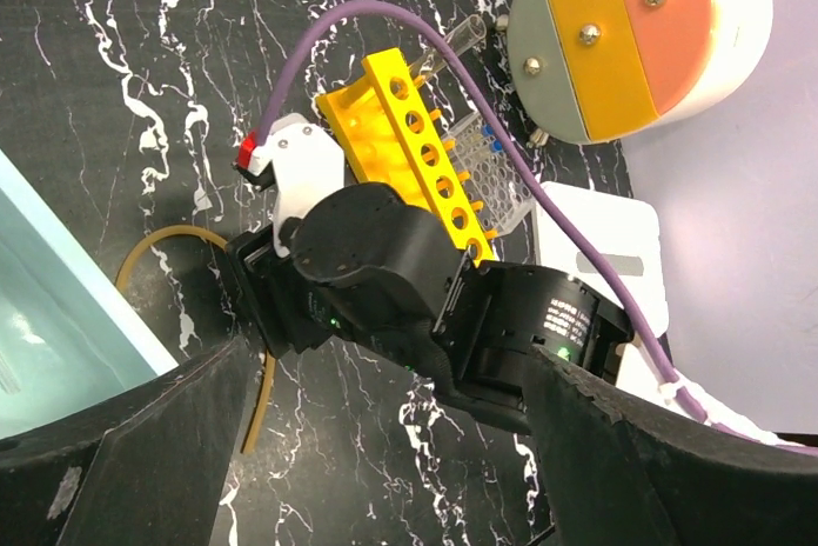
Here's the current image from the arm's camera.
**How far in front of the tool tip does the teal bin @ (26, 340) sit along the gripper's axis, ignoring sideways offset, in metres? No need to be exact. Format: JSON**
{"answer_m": 0.11}

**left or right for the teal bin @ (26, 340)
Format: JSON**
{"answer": "left"}

